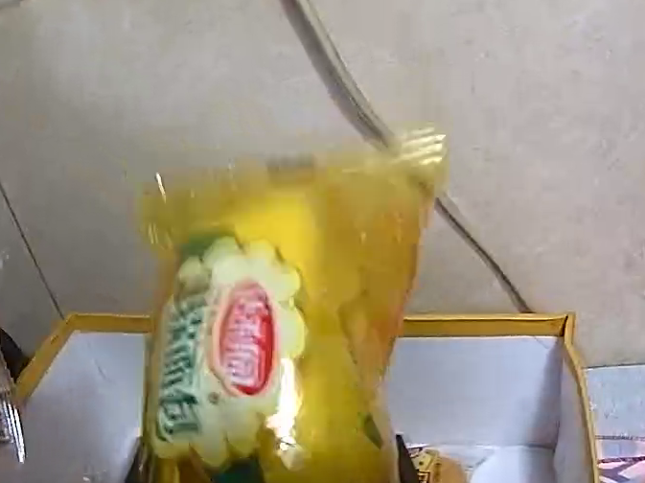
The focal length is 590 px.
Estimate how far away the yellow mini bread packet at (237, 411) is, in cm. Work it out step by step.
True size ≈ 3.9 cm
Opposite edges: (145, 409), (386, 415)
Size in pixels = √((386 - 145)² + (415 - 409)²) = 241 px
Distance = focal length × true size / size in pixels = 590 × 3.9 / 241 = 9.5 cm
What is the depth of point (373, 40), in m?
0.303
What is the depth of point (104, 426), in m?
0.422
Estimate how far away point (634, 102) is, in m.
0.287
